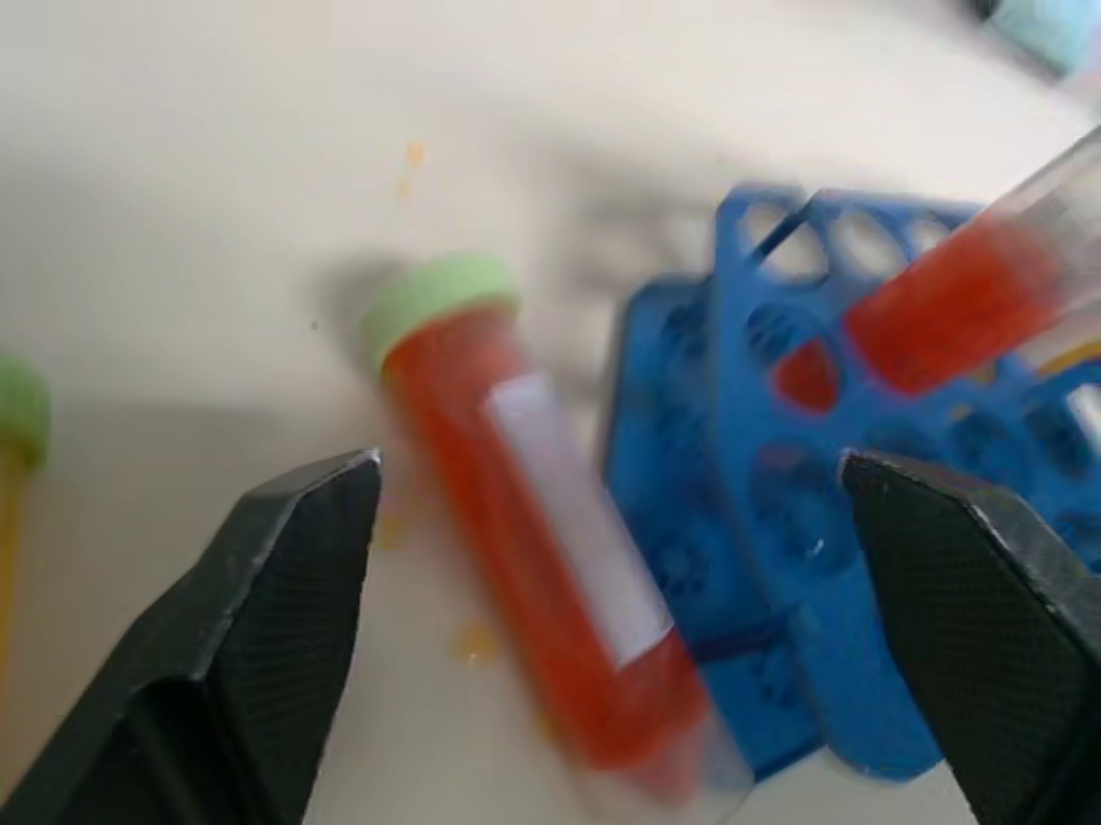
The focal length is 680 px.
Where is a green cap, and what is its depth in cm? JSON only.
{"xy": [456, 282], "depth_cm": 14.8}
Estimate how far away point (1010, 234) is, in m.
0.137
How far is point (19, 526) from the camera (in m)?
0.110
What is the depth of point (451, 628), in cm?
13.3
